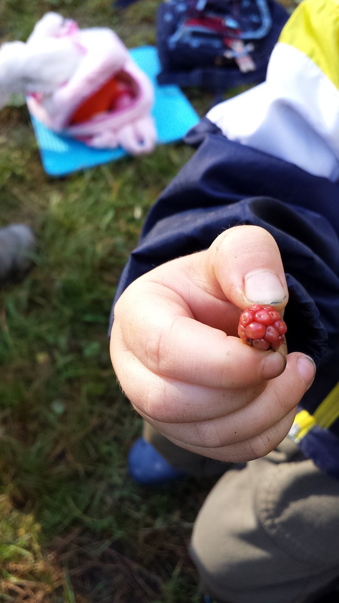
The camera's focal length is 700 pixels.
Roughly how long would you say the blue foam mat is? 1.1 ft
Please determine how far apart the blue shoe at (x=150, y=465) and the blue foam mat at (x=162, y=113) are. 2.9 ft
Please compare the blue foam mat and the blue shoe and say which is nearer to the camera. the blue shoe
